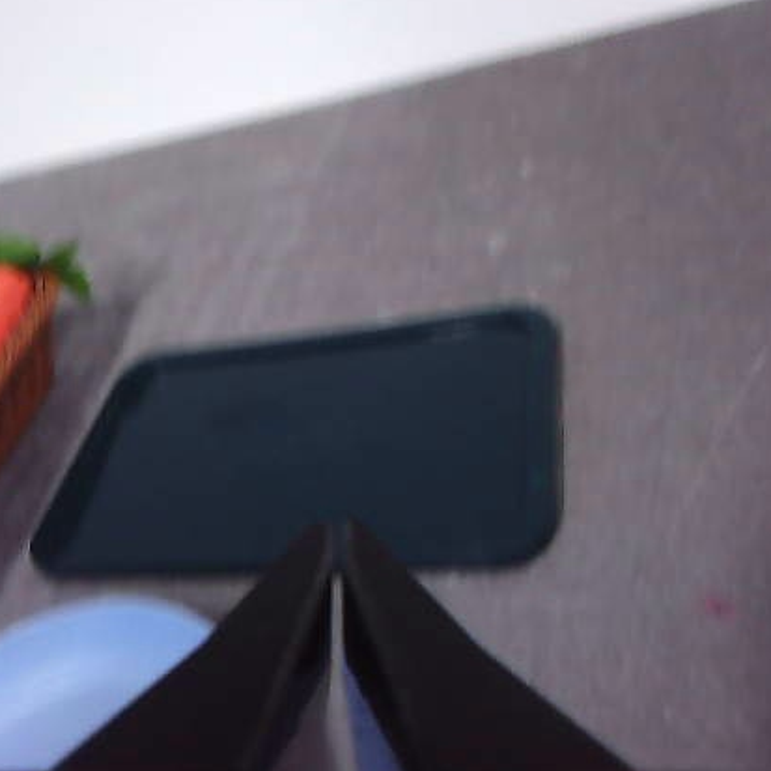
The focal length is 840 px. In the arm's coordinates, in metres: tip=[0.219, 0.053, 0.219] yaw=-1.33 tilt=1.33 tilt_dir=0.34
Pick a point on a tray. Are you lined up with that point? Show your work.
Tray: at (320, 441)
Going straight down, the gripper lands: below the image
Gap right in the image ~ -0.079 m
Gap up in the image ~ 0.235 m
Image right, in the arm's axes = (cos(yaw), sin(yaw)) = (cos(-1.33), sin(-1.33)) = (0.238, -0.971)
Image up, in the arm's axes = (-sin(yaw), cos(yaw)) = (0.971, 0.238)
Move = gap right * image right + gap up * image up = -0.079 * (0.238, -0.971) + 0.235 * (0.971, 0.238) = (0.209, 0.133) m
New position = tip + move = (0.219, 0.053) + (0.209, 0.133) = (0.428, 0.186) m
Length of the move = sqrt(0.209**2 + 0.133**2) = 0.248 m
Lined up (within 0.02 m)? 0.248 >= 0.02, so no
